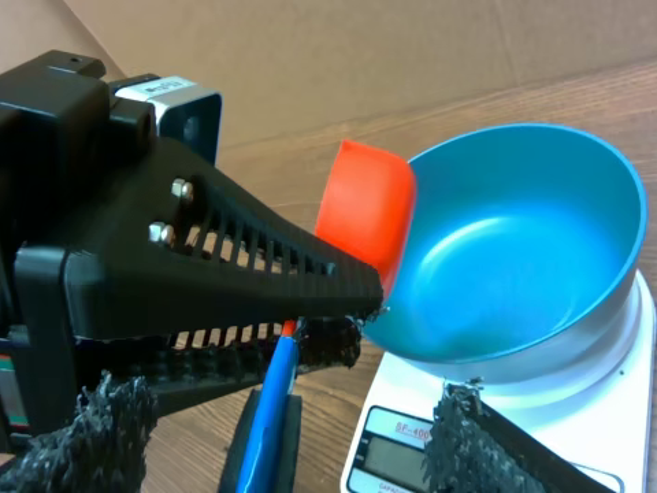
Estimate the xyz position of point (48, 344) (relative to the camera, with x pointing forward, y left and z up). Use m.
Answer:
(0.089, 0.059, -0.021)

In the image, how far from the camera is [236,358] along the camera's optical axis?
12.1cm

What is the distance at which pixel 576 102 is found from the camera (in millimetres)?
428

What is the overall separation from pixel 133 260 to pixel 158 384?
0.130 ft

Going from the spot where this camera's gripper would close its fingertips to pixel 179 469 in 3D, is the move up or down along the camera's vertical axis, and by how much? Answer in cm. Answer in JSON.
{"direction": "down", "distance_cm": 16.0}

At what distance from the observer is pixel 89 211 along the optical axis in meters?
0.092

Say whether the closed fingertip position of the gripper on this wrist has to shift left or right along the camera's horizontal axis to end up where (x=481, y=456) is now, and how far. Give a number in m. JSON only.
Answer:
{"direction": "right", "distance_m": 0.031}

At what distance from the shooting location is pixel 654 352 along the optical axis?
0.856ft

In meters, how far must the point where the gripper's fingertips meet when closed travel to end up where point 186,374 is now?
0.036

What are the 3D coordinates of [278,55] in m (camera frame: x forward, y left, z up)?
(0.594, 0.069, 0.259)

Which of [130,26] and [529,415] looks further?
[130,26]

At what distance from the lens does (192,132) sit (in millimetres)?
170

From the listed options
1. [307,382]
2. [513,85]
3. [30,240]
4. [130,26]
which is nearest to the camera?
[30,240]

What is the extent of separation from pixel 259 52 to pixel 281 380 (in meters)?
0.597

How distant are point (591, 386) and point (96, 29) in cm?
83.6

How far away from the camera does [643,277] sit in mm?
291

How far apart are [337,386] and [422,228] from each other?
14.0cm

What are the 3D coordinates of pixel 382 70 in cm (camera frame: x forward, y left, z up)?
(54.6, -6.5, 21.5)

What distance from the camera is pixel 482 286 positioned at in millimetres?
304

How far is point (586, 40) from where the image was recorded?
1.399 feet

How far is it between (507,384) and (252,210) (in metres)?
0.178

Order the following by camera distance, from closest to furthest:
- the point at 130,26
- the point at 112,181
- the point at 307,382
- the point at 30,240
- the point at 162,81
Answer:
the point at 30,240 < the point at 112,181 < the point at 162,81 < the point at 307,382 < the point at 130,26

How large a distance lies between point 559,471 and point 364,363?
0.300 meters

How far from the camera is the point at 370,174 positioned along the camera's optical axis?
0.466 feet

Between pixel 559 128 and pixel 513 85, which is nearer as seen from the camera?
pixel 559 128

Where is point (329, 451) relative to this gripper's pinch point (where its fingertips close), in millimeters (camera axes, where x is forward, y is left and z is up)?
(225, -7, -113)
